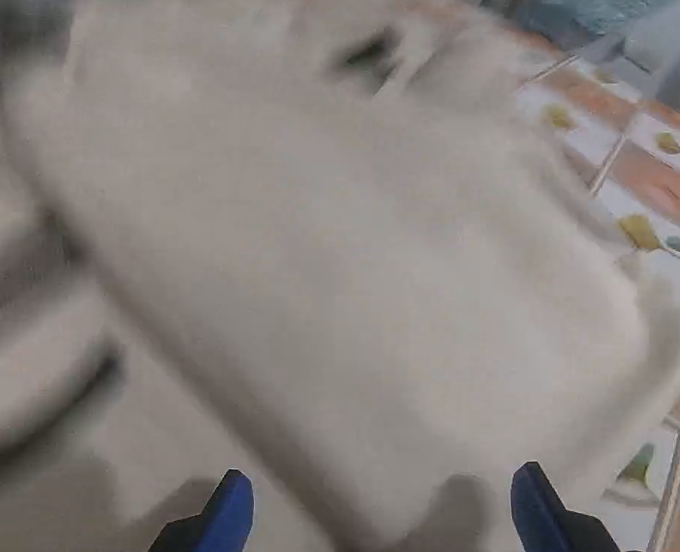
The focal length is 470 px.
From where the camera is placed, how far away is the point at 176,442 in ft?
0.445

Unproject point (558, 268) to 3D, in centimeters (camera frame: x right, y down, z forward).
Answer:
(9.7, -0.6, 19.2)

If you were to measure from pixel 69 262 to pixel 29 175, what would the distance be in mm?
59

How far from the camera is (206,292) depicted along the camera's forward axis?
15.3 centimetres

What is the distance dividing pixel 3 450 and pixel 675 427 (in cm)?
26.8

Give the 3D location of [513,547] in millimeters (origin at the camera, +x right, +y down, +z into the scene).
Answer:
(52, 80, 115)

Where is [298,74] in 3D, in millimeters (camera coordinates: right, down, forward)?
(-26, -122, 263)

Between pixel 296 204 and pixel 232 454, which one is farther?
pixel 296 204

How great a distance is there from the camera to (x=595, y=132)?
13.74 inches

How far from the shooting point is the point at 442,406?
5.56 inches

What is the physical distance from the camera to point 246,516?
0.101 metres

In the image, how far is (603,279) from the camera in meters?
0.200

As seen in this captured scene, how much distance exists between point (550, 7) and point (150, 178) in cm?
187.2

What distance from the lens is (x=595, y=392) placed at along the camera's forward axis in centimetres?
15.6

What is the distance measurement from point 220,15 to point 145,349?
0.313m

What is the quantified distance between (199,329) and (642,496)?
17.5 cm

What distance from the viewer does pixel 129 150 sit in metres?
0.201

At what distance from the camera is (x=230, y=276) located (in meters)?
0.158

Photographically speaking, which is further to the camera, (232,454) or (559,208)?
(559,208)

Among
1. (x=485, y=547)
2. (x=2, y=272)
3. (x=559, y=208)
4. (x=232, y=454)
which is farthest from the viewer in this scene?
(x=559, y=208)

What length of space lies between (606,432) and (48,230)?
246mm

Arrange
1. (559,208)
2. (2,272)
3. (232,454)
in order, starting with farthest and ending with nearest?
(559,208) → (2,272) → (232,454)

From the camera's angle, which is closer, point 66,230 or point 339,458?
point 339,458
